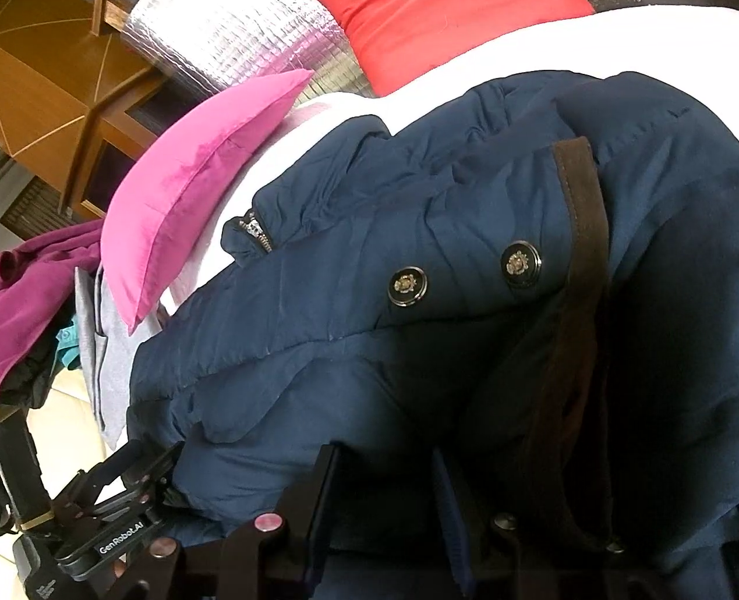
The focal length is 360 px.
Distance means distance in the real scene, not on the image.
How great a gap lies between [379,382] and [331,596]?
0.275 ft

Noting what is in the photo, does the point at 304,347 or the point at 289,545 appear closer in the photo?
the point at 289,545

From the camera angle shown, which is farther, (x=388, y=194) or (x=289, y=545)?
(x=388, y=194)

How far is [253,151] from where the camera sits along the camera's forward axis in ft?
1.387

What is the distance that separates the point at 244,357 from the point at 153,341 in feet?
0.791

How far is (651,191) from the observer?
77 millimetres

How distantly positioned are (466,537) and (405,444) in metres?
0.045

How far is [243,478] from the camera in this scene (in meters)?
0.133

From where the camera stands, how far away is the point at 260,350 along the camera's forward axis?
0.495 ft

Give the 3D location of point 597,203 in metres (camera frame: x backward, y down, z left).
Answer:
(-0.083, -0.030, -0.063)

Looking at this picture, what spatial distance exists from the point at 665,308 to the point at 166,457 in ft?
0.876

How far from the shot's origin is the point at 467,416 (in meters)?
0.103

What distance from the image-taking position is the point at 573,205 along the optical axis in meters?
0.088

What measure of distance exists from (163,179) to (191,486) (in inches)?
14.46

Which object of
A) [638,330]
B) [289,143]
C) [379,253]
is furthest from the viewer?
[289,143]

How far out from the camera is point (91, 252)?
0.647 m

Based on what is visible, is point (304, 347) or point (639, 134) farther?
point (304, 347)

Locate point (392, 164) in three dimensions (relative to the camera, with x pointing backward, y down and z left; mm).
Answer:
(-217, -87, -14)

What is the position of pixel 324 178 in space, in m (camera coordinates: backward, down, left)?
(-0.255, -0.091, 0.033)

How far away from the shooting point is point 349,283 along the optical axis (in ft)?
0.442

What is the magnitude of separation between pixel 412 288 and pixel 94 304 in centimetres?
74.2

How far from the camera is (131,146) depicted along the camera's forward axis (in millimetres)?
657

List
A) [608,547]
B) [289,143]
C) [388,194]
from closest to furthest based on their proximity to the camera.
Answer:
1. [608,547]
2. [388,194]
3. [289,143]
